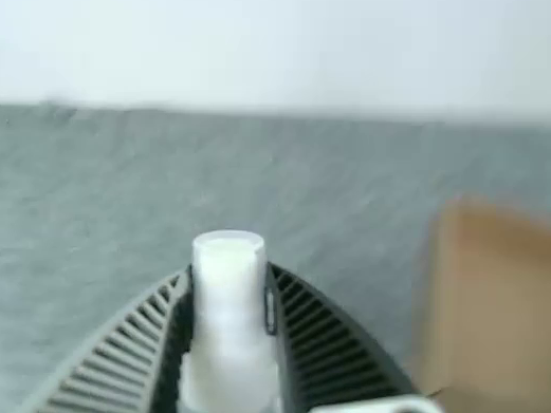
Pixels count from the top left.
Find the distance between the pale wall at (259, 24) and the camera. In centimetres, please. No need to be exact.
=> Approximately 44 centimetres.
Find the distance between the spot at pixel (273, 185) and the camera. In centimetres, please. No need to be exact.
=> Approximately 45 centimetres.
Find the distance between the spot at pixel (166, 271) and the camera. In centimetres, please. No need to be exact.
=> Approximately 38 centimetres.
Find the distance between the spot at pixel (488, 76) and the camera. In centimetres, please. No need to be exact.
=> Approximately 48 centimetres.
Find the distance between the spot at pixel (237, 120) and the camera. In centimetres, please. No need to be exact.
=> Approximately 50 centimetres.
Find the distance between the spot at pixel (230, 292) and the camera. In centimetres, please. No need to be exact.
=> Approximately 12 centimetres.
